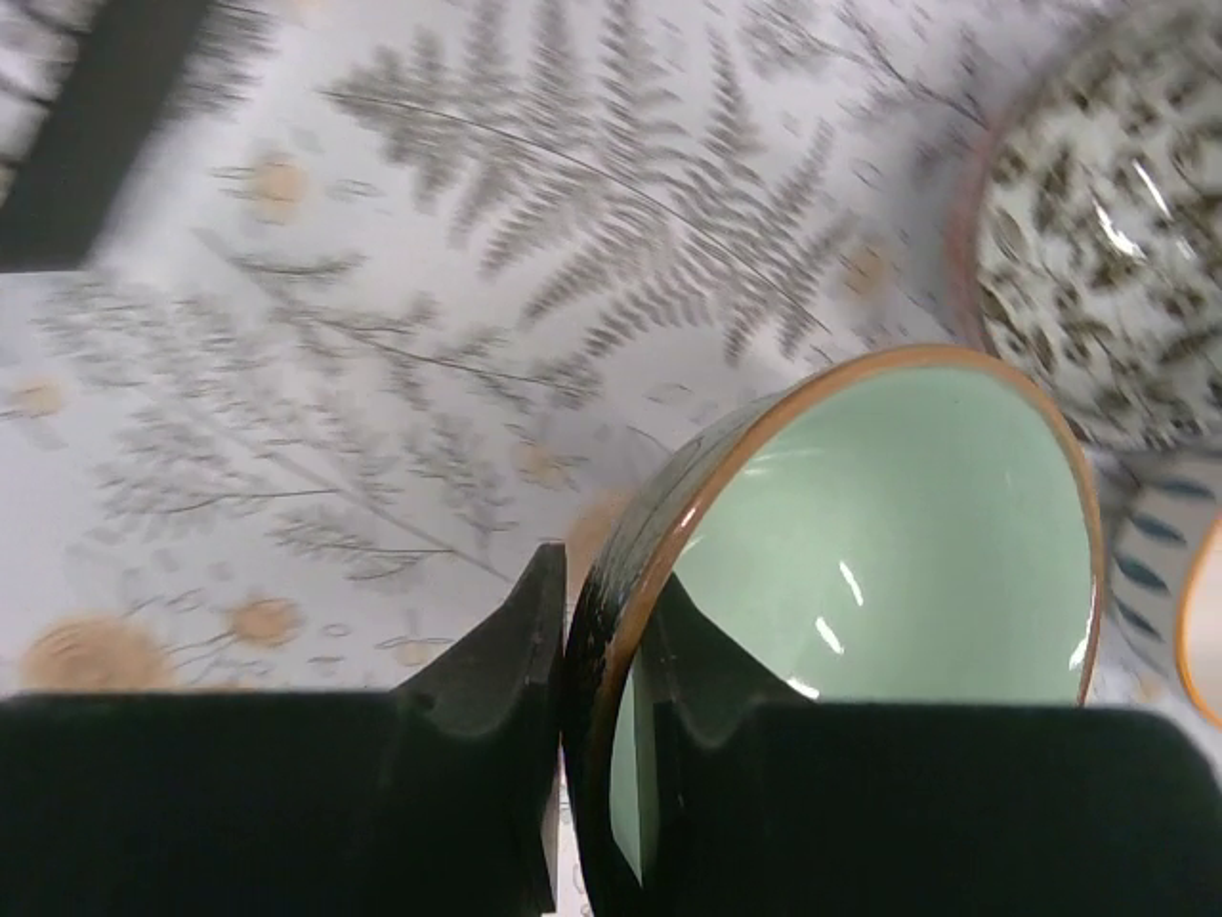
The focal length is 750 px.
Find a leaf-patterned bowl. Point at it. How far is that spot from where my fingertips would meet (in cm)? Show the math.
Where the fingertips would meet: at (604, 563), depth ≈ 14.9 cm
Leaf-patterned bowl: at (1089, 230), depth ≈ 23.8 cm
Forward = object depth − fingertip depth = 23.8 − 14.9 = 8.9 cm
Right of the fingertips ≈ 15.5 cm
Down from the fingertips ≈ -9.5 cm
Total distance = √(forward² + right² + down²) = √(8.9² + 15.5² + (-9.5)²) = 20.2 cm
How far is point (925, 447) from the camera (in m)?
0.148
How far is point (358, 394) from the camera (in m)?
0.224
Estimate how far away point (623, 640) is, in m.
0.100
